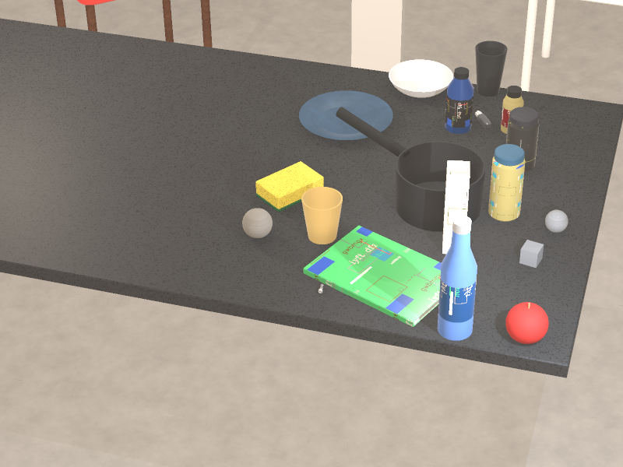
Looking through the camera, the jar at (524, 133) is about 2.67 meters away.
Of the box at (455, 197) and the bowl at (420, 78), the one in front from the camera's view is the box.
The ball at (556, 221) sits 2.54 meters from the camera.
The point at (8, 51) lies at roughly 3.15 meters from the camera.
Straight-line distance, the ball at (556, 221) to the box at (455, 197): 0.23 meters.
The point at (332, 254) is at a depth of 2.50 meters.
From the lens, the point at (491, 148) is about 2.80 meters away.
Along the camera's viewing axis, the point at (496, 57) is 2.90 meters out.
